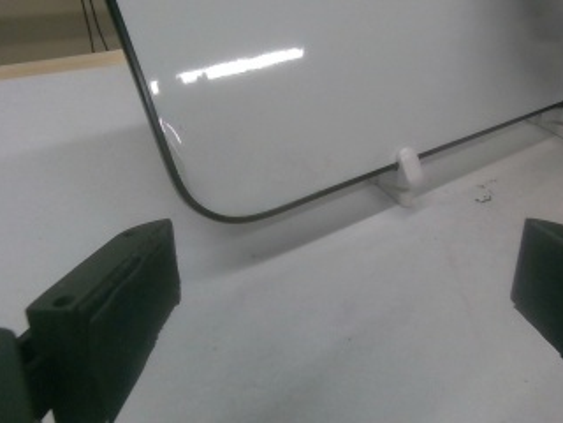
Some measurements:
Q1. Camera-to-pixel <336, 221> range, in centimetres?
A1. 21.9

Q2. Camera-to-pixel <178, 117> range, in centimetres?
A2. 17.2

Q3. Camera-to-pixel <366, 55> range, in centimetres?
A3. 20.8

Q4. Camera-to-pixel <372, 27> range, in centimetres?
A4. 20.9

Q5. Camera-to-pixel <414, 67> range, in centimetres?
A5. 21.9

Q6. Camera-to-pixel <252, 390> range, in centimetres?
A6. 15.3

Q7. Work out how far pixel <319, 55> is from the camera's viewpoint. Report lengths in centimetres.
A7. 19.7

